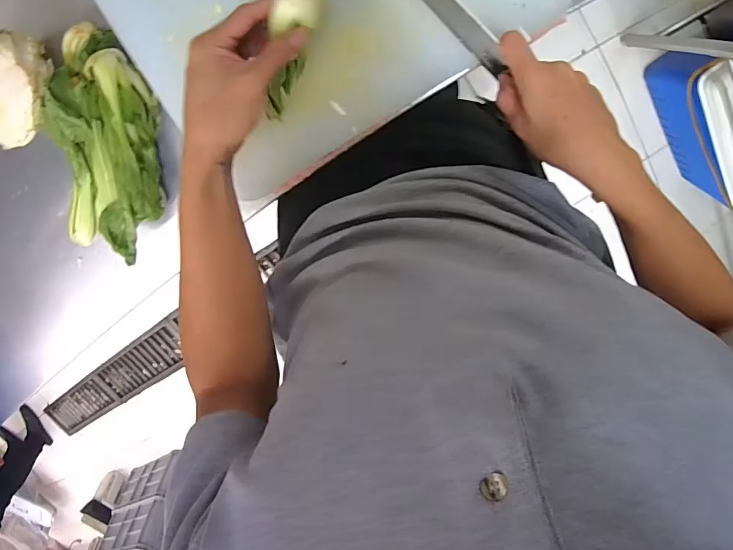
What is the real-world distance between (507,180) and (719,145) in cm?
98.8

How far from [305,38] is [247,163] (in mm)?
151

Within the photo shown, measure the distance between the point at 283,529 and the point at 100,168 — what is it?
38.4 cm

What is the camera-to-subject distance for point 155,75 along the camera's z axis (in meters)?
0.396

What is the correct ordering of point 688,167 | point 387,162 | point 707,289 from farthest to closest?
point 688,167 > point 387,162 > point 707,289

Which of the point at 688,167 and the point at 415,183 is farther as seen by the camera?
the point at 688,167

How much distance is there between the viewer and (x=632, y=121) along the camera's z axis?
1.231 metres

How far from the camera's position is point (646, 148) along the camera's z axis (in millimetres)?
1265

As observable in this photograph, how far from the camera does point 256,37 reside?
13.36 inches

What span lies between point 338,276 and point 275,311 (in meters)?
0.127

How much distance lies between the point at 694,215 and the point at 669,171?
27.0cm

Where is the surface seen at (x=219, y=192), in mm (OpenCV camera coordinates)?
(-112, -60, 335)

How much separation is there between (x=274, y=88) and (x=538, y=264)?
260 millimetres

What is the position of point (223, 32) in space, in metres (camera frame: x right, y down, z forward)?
(-0.107, -0.170, 0.290)

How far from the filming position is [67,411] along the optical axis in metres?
1.973

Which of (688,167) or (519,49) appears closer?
(519,49)

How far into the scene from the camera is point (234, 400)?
0.370 metres

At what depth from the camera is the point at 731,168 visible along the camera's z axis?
3.011 ft

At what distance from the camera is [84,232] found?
18.12 inches

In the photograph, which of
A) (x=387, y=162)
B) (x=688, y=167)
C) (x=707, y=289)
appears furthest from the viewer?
(x=688, y=167)

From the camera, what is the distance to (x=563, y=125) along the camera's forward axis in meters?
0.298

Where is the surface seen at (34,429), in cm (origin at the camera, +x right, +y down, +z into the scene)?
(-183.8, 89.3, 197.5)
